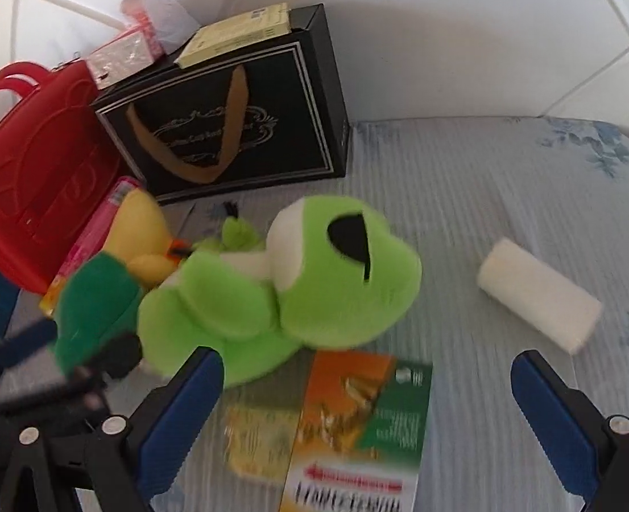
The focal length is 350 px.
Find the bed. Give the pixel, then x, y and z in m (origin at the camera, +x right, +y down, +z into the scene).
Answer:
(479, 184), at (0.170, -0.075, 0.330)

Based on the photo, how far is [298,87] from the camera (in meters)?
0.30

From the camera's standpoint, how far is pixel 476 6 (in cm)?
28.7

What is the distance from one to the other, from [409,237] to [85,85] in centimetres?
46.5

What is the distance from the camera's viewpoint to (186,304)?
0.655ft

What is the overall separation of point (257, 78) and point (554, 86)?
368 millimetres

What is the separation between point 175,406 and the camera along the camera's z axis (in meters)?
0.08

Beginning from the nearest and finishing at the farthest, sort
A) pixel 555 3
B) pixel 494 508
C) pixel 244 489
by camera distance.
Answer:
1. pixel 494 508
2. pixel 244 489
3. pixel 555 3

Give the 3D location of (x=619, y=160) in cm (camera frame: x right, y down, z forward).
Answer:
(37.1, -12.0, 29.7)

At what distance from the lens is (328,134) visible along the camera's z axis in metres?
0.34

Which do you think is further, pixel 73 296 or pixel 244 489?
pixel 73 296

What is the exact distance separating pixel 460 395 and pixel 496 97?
1.206 feet

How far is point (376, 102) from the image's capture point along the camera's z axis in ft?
1.38

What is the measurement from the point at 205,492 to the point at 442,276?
27.0cm

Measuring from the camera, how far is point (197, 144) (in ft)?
1.16

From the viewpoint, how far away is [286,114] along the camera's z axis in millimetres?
323

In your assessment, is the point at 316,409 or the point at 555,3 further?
the point at 555,3

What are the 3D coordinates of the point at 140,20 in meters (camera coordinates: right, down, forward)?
(-0.193, -0.239, 0.271)
